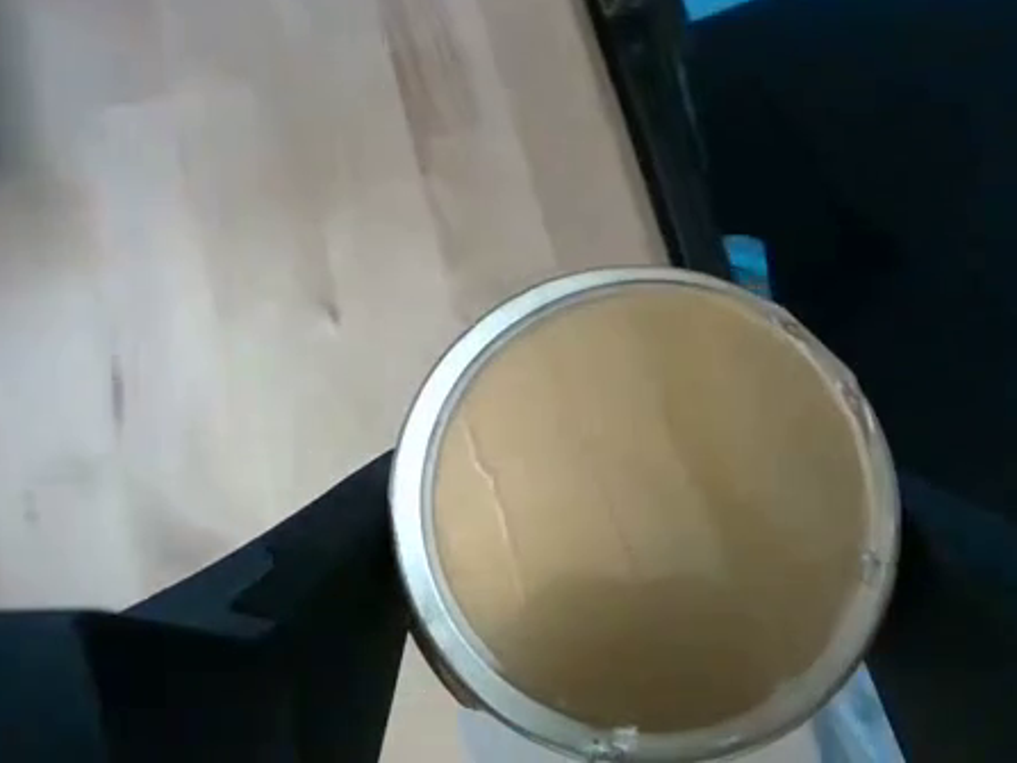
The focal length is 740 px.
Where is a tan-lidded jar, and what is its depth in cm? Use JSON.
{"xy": [645, 509], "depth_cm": 8.4}
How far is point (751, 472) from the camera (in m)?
0.085
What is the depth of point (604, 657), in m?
0.078
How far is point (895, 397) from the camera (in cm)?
49.2
